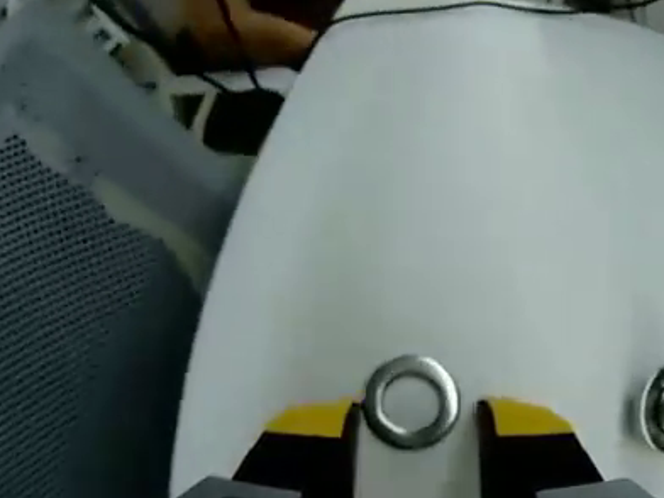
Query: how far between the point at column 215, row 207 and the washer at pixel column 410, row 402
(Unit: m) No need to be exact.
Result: 0.14
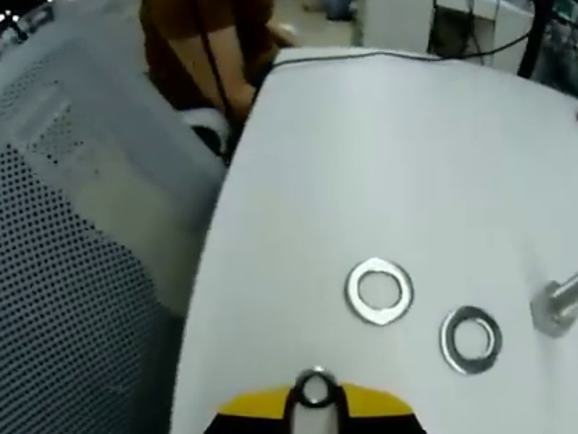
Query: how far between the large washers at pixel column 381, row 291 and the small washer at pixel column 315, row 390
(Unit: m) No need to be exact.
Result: 0.06
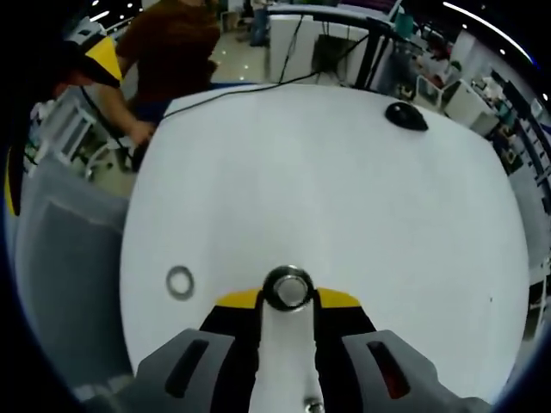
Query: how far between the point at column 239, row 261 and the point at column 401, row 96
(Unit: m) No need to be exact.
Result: 2.01
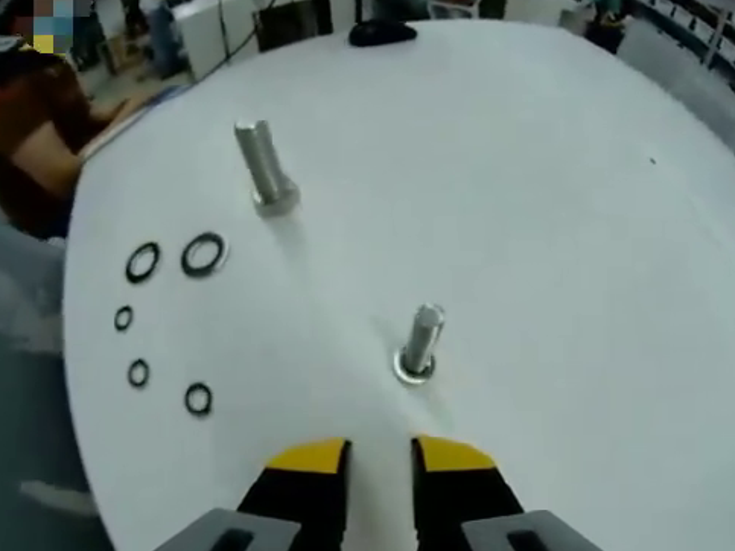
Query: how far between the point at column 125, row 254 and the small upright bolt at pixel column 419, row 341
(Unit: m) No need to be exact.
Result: 0.22
